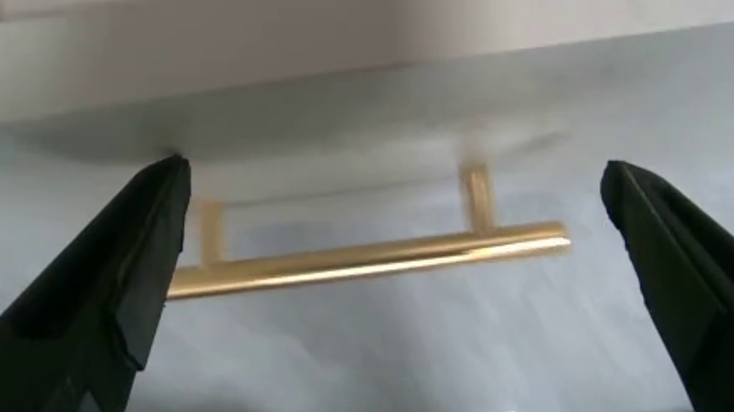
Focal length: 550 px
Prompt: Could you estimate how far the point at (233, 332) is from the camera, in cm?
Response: Approximately 65.5 cm.

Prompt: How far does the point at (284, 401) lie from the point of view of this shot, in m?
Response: About 0.638 m from the camera.

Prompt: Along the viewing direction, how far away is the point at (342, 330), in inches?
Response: 25.5 in, roughly.

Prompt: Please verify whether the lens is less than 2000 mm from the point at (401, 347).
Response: Yes

